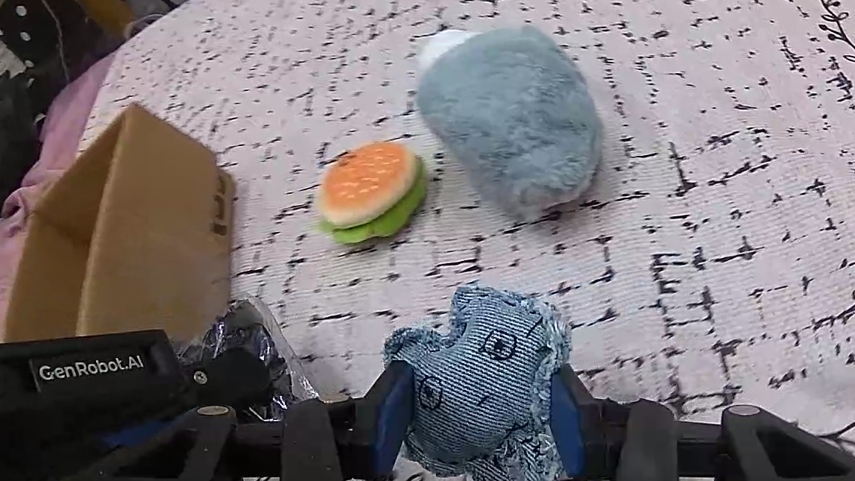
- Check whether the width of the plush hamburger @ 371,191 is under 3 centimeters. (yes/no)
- No.
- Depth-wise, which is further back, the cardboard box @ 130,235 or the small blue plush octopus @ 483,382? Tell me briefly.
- The cardboard box, I'd say.
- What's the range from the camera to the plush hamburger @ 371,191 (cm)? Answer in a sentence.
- The camera is 27.7 centimeters from the plush hamburger @ 371,191.
